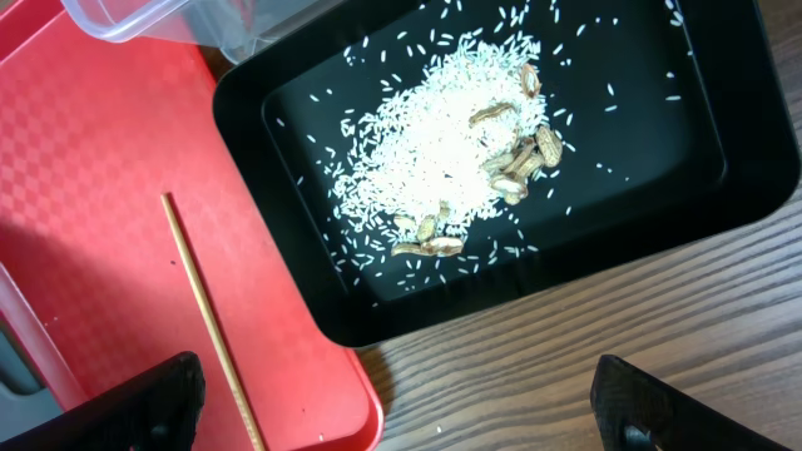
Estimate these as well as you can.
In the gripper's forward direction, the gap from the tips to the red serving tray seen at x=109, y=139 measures 23.2cm.
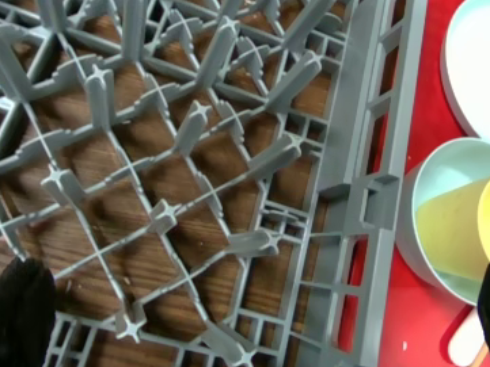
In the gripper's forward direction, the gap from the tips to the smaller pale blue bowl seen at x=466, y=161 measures 22.9cm.
